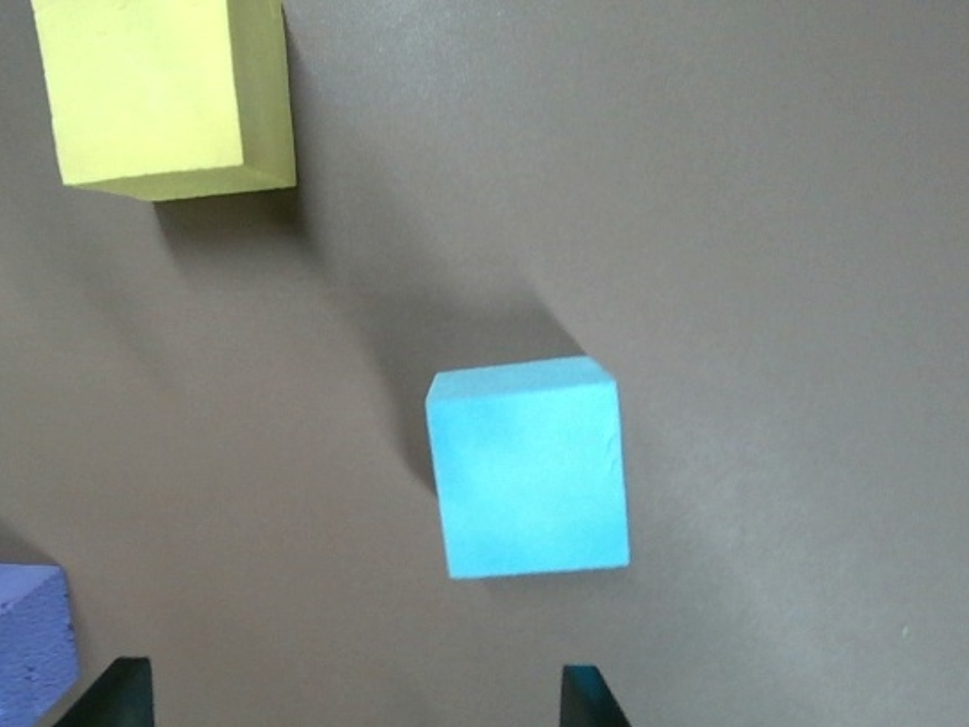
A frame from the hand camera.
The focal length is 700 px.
Which side of the yellow block at x=167, y=88 are the gripper jaws on in the image, right or left? -> Right
In the frame, is the light blue block at x=525, y=437 to the right or to the left of the yellow block at x=167, y=88? -> Right
Given the light blue block at x=525, y=437, is the yellow block at x=167, y=88 down or up from it in the picture? -> Up
Picture the gripper moving 13 cm forward the way it points: would its fingertips end up past the light blue block at x=525, y=437? True or false? -> True
